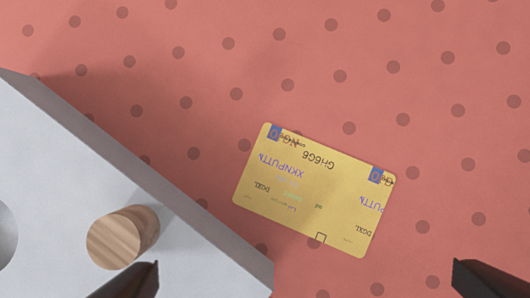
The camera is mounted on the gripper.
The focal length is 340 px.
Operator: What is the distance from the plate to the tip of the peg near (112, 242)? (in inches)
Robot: 1.0 inches.
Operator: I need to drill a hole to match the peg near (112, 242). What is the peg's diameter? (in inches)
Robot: 0.9 inches.
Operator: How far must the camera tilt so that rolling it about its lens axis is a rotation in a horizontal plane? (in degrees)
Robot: 2 deg.
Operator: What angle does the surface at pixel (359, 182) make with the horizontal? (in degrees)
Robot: 0 deg.
